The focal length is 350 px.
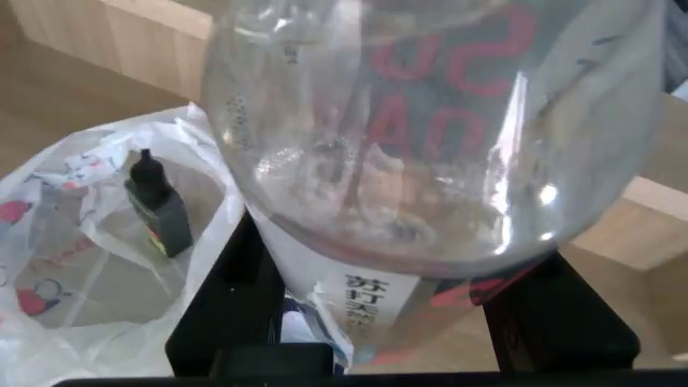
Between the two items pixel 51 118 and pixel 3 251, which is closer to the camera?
pixel 3 251

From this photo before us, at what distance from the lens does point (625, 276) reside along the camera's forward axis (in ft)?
1.64

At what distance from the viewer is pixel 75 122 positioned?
1.559 ft

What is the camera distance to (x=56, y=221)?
380 millimetres

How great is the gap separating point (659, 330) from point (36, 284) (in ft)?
2.38

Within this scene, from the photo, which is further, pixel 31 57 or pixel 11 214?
pixel 31 57

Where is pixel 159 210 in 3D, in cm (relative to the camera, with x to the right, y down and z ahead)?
(-18.4, 1.7, 35.0)

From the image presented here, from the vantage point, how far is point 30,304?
1.132 ft

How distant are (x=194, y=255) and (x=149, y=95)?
25.5 cm

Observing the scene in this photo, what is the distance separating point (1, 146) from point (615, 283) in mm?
849

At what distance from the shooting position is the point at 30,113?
46.6cm

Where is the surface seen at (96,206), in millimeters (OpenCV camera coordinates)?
(-284, 16, 400)

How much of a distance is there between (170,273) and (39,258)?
12.9 cm

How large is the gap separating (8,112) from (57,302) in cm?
28.9

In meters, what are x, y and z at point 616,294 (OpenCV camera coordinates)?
(0.398, 0.147, 0.505)

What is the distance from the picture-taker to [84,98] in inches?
19.60

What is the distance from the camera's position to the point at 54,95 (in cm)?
49.0

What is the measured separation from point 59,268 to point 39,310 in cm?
4.4

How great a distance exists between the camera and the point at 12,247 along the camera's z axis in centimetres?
35.3

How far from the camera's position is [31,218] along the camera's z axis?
1.202 feet
